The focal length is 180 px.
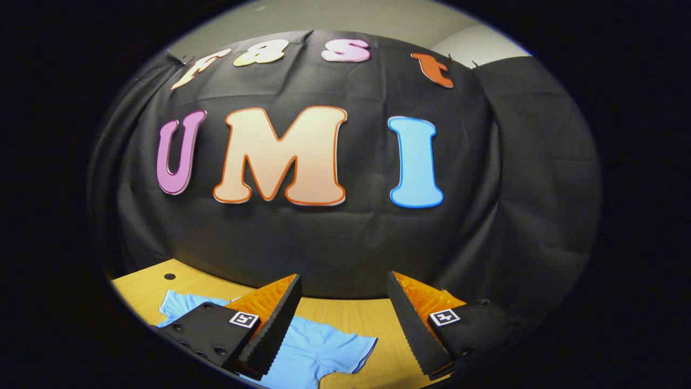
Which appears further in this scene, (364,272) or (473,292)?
(473,292)

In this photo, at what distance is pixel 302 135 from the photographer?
397mm

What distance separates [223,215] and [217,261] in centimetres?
18.9

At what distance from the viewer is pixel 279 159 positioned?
389 mm

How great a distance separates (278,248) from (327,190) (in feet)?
0.70

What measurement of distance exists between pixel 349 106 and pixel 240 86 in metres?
0.37

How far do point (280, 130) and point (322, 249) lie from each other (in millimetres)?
364

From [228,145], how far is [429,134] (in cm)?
57.3

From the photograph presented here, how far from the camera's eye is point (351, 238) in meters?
0.42

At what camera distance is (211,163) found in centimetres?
35.4

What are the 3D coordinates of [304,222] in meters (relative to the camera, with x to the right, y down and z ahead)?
(-0.102, 0.064, 0.410)

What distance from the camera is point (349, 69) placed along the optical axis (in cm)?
42.1

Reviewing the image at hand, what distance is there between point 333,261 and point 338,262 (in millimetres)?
13

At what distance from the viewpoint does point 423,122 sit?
17.44 inches

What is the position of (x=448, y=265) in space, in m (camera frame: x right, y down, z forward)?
(0.360, 0.261, 0.481)

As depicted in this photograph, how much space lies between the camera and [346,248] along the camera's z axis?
426 millimetres

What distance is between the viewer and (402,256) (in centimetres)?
44.4

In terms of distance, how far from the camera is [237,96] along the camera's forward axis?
35.7cm

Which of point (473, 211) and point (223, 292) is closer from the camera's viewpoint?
point (223, 292)

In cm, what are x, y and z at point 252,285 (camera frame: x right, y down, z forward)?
(-29.8, 31.3, 42.5)

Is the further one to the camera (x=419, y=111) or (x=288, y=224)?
(x=419, y=111)
